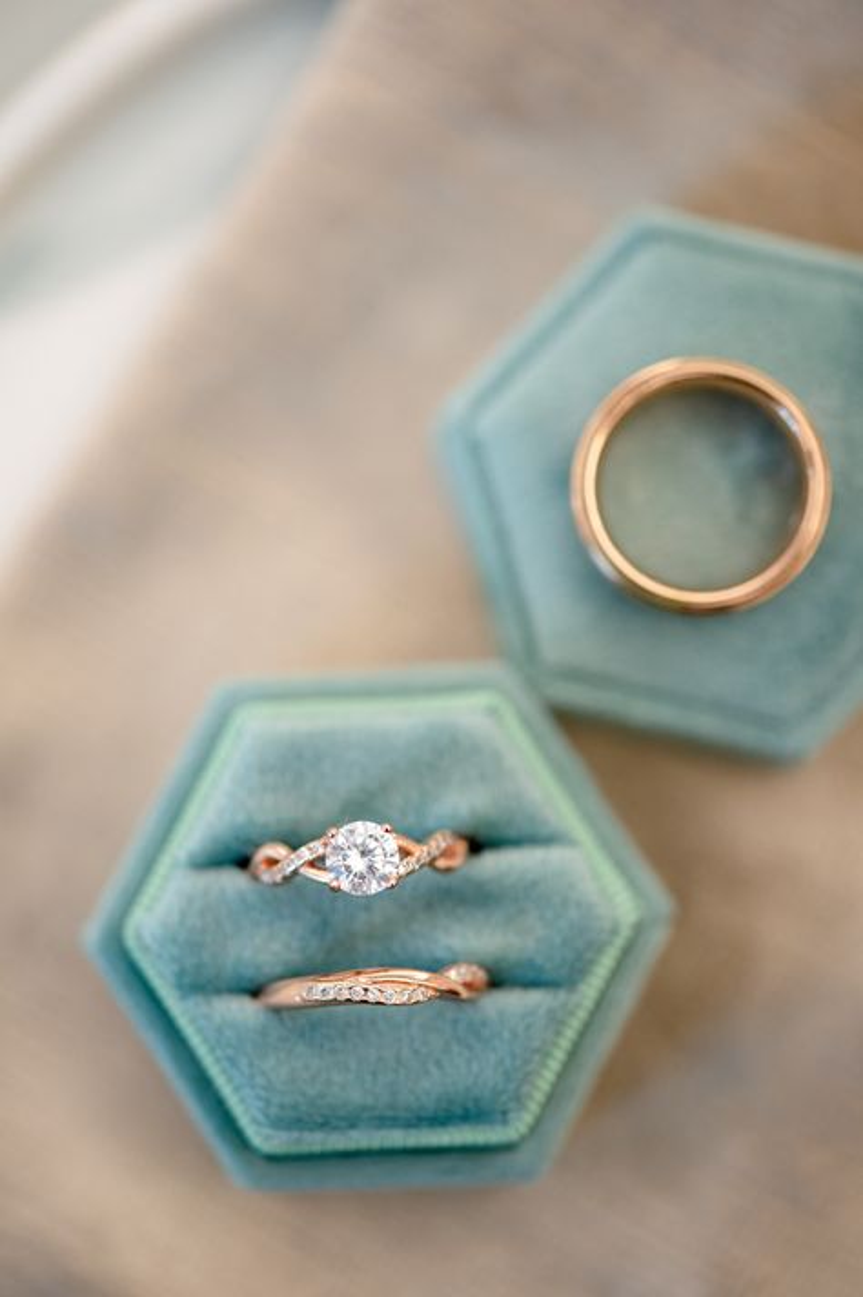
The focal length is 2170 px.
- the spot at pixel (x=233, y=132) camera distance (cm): 24.2
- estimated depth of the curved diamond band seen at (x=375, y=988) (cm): 17.7
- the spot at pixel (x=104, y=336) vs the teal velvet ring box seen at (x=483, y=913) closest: teal velvet ring box seen at (x=483, y=913)
